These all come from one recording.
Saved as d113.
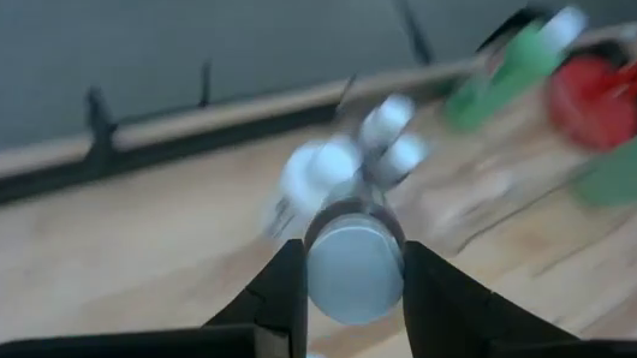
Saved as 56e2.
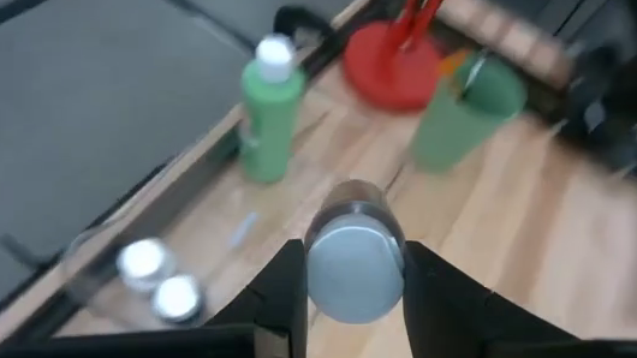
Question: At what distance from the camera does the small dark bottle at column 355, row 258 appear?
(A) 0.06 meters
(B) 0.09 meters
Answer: (B)

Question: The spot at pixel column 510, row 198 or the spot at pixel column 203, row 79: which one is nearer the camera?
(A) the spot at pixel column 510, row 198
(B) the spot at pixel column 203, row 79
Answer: (A)

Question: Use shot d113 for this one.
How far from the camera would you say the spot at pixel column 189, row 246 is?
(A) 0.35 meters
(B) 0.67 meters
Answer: (A)

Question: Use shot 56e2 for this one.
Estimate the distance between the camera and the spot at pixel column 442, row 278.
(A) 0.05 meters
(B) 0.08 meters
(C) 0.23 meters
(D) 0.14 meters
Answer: (B)

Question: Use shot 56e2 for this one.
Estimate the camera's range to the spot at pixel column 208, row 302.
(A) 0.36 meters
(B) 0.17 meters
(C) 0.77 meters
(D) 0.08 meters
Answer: (A)

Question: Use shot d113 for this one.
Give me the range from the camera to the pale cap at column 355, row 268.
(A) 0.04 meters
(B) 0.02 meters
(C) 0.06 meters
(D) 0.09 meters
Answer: (D)

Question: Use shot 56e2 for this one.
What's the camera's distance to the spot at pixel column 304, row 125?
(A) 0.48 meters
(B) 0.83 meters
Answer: (A)

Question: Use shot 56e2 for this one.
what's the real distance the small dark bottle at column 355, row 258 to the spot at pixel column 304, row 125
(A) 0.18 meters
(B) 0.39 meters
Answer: (B)

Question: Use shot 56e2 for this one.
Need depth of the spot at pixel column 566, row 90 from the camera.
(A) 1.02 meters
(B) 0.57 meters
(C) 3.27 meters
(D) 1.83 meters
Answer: (B)

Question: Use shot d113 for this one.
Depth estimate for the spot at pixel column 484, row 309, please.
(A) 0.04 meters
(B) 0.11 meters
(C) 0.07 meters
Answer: (C)

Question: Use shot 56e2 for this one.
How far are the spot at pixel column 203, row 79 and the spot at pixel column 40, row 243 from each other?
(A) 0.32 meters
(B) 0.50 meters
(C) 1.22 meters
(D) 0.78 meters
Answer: (D)

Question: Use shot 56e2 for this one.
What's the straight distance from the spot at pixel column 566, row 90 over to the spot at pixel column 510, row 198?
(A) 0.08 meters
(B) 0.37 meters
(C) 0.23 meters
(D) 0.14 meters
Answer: (C)

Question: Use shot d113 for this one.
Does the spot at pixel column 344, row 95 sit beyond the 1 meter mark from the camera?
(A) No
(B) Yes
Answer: (A)

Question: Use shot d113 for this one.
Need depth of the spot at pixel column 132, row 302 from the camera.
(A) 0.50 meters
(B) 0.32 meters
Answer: (B)

